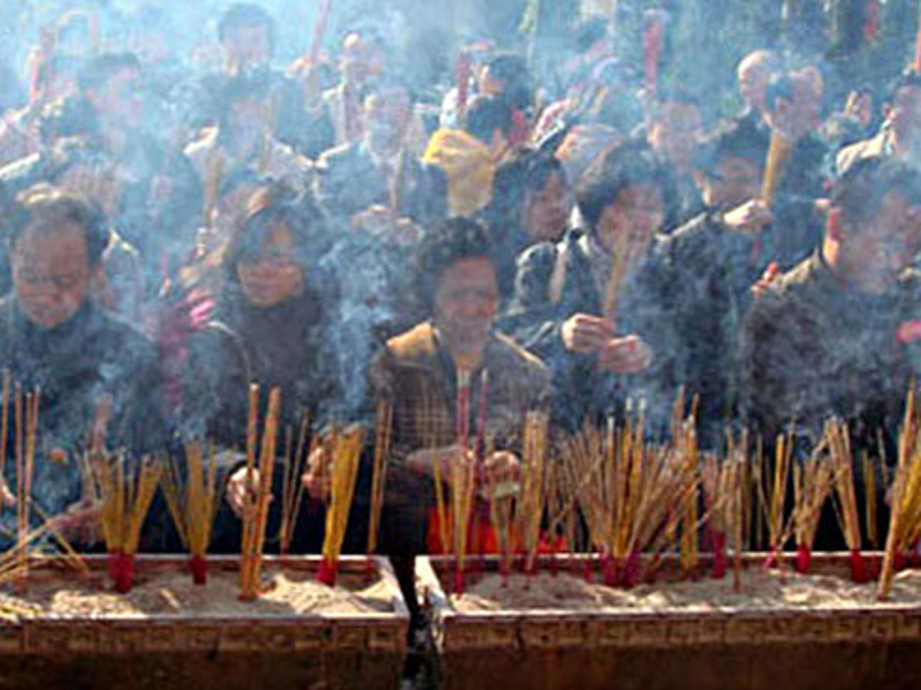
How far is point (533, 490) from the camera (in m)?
3.246
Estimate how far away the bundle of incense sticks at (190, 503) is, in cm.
315.0
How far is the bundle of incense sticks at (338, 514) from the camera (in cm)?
316.4
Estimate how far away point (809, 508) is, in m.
3.371
